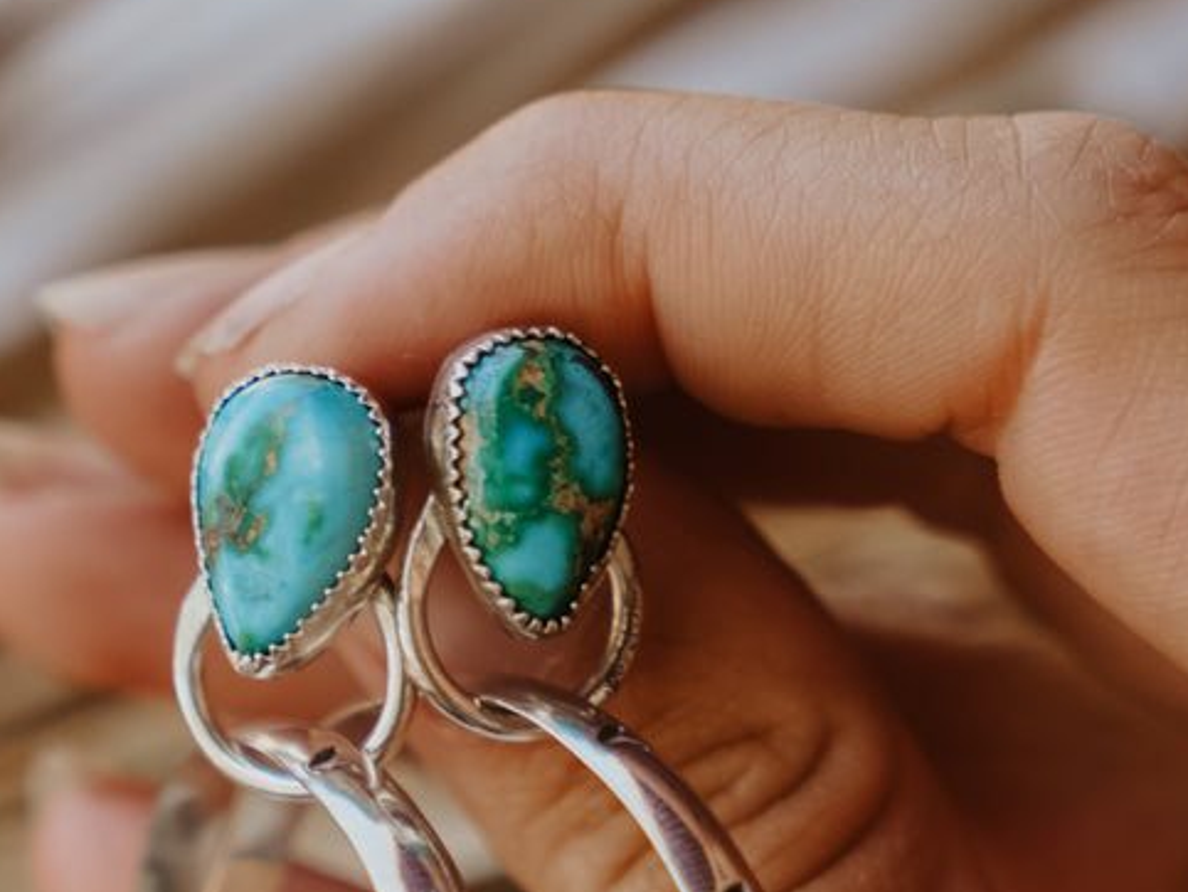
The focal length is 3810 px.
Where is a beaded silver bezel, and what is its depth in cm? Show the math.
Location: (361, 553)
Endpoints: (289, 669), (321, 365)
Size in the image = √((321 − 289)² + (669 − 365)²) = 306 px
Actual size ≈ 1.5 cm
Depth = focal length × actual size / size in the image = 3810 × 1.5 / 306 = 18.7 cm
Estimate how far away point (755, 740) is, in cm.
19.0
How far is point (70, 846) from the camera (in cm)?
23.5
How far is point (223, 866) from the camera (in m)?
0.23
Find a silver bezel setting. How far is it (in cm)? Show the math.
Location: (457, 474)
Endpoints: (496, 326), (536, 636)
Size in the image = √((536 − 496)² + (636 − 326)²) = 313 px
Actual size ≈ 1.5 cm
Depth = focal length × actual size / size in the image = 3810 × 1.5 / 313 = 18.3 cm
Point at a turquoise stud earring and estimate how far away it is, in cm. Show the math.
Location: (287, 545)
Endpoints: (257, 784), (311, 370)
Size in the image = √((311 − 257)² + (784 − 370)²) = 418 px
Actual size ≈ 2.0 cm
Depth = focal length × actual size / size in the image = 3810 × 2.0 / 418 = 18.2 cm
